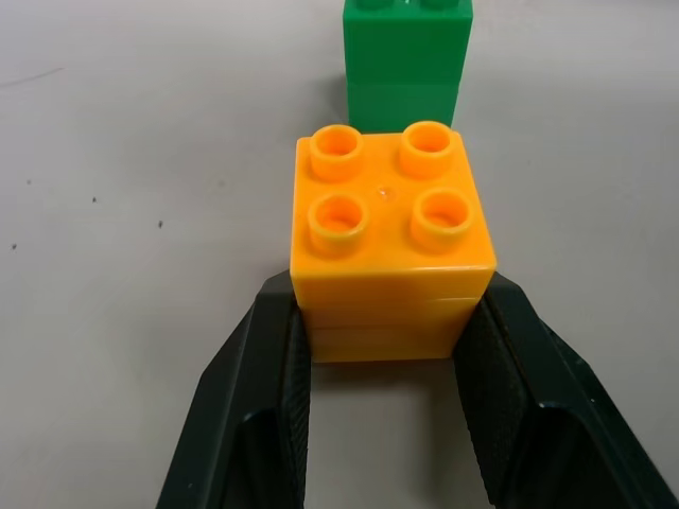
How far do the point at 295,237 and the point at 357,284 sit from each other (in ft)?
0.04

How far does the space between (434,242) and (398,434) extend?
39 mm

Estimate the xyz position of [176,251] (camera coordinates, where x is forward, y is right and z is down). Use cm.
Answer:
(10.8, -4.2, -0.1)

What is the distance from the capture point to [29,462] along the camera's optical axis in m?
0.08

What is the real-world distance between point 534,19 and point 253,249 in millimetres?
138

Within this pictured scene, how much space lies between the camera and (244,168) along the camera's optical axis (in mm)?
125

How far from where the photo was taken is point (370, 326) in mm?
80

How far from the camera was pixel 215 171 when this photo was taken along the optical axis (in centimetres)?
12.5

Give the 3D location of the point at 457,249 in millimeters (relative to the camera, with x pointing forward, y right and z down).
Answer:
(69, 19, -1)

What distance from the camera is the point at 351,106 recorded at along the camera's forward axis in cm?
11.9

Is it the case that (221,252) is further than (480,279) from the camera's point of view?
Yes

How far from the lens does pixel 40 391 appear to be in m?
0.09

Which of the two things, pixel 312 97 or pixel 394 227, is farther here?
pixel 312 97

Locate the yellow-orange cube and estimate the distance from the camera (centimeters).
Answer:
(390, 249), 6.9 centimeters

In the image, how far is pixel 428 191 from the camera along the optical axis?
0.07m

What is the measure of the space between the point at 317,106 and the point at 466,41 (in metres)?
0.05

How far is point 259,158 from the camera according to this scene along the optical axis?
0.13 metres

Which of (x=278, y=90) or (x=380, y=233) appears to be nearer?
(x=380, y=233)

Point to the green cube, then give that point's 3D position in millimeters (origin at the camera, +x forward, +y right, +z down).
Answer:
(407, 53), at (105, 17, -51)
